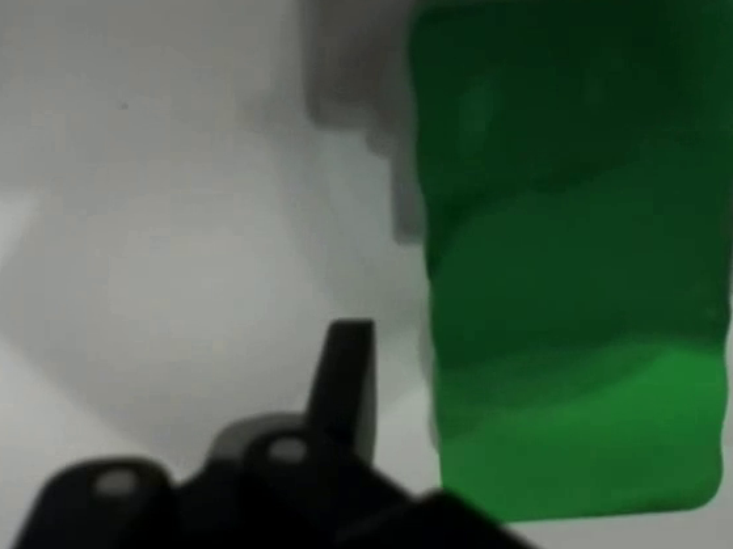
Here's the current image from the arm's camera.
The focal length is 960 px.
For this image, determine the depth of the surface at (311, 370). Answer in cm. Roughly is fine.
20 cm

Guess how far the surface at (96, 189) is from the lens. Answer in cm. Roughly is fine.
18 cm

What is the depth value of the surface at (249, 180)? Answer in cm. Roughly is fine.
18 cm

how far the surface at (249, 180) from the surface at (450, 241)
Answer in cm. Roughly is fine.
5 cm

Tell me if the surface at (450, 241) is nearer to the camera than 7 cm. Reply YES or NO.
NO

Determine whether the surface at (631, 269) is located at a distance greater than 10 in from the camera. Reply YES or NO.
NO

